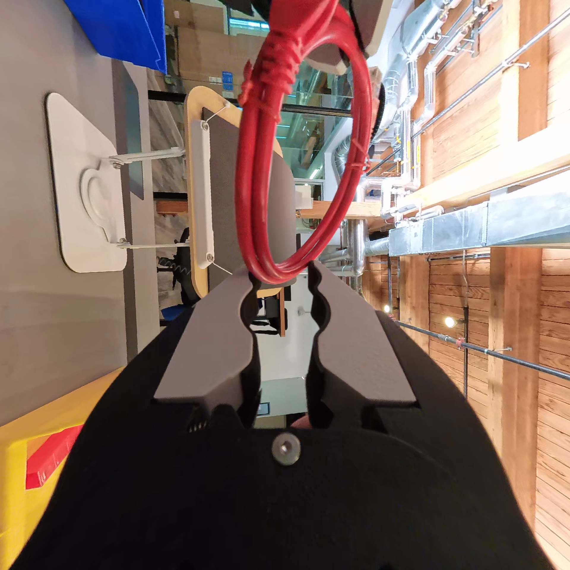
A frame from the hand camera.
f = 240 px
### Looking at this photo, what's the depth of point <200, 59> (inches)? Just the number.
119.7

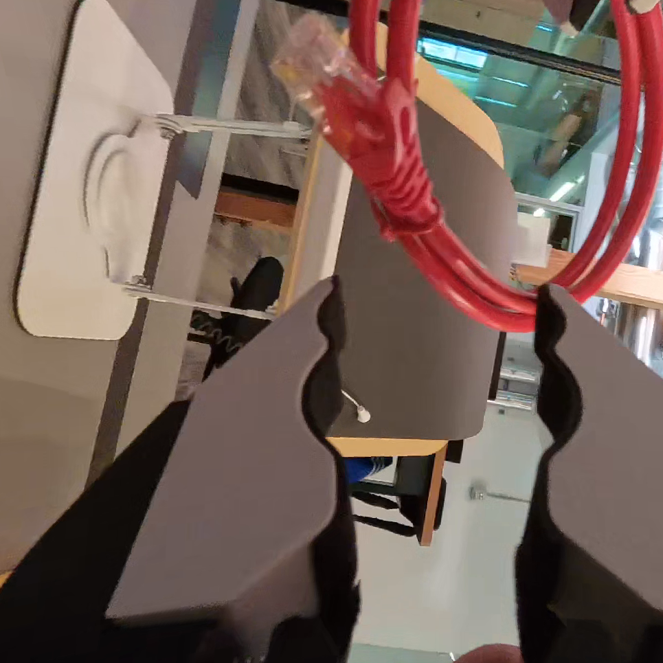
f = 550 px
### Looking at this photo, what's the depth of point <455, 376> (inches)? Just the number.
21.5

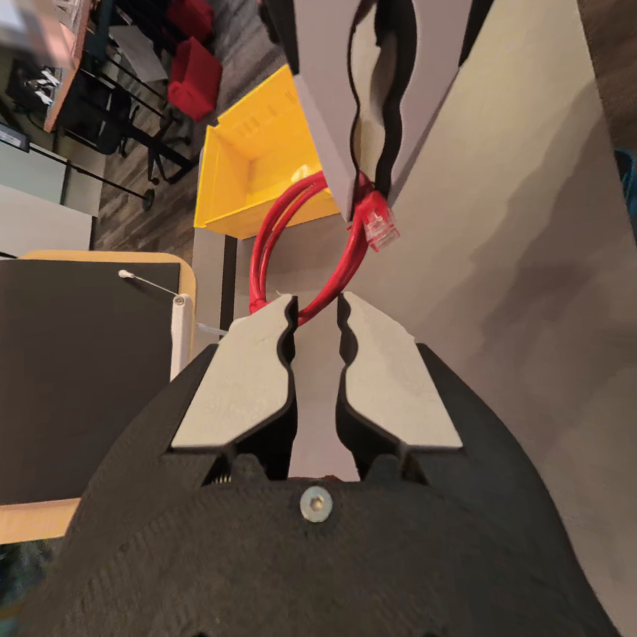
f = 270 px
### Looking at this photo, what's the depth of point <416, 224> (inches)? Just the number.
14.0

